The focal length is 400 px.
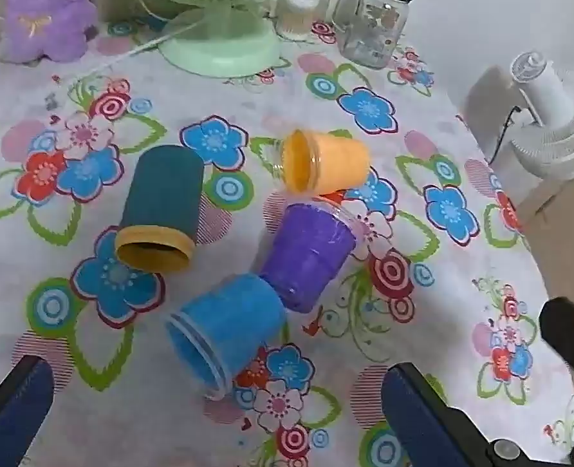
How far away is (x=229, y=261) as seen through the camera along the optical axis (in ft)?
1.17

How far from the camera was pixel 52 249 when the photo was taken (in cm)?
32.1

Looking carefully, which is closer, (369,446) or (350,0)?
(369,446)

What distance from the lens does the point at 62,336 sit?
285 millimetres

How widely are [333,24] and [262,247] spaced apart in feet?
1.52

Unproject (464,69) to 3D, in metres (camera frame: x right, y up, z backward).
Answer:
(0.427, 0.375, -0.801)

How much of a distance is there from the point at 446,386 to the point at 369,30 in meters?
0.47

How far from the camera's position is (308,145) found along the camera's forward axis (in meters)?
0.36

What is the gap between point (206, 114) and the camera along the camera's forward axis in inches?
17.53

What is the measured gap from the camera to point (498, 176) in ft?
4.21

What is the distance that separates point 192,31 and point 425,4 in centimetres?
45.5

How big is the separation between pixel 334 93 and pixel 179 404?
1.404ft

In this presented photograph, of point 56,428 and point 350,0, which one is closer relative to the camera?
point 56,428

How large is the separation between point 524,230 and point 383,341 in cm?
136.6

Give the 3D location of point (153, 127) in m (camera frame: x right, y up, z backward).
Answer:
(-0.148, 0.122, -0.419)

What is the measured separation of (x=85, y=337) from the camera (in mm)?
290

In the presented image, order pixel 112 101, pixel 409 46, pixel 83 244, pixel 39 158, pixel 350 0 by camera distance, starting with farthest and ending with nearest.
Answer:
1. pixel 409 46
2. pixel 350 0
3. pixel 112 101
4. pixel 39 158
5. pixel 83 244

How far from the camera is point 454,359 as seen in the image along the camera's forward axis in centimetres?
35.8

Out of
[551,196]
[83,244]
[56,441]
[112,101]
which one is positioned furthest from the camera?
[551,196]

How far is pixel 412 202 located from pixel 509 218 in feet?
0.54

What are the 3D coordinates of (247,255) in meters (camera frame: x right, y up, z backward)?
(-0.036, -0.020, -0.363)

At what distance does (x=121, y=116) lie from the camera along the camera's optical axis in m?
0.42
